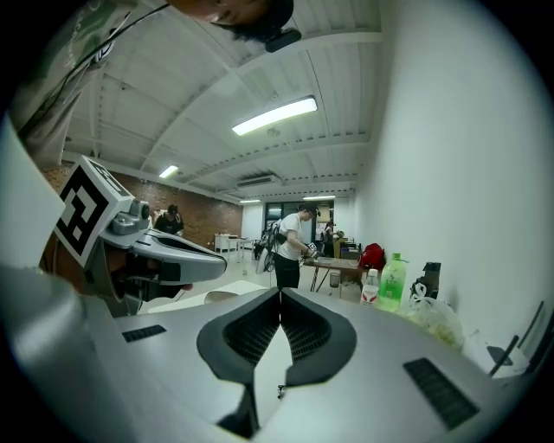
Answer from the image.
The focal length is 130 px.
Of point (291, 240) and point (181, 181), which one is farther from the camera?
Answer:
point (181, 181)
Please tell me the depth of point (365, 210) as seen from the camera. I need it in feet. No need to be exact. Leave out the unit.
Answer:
8
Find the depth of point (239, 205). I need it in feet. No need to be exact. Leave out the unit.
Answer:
20
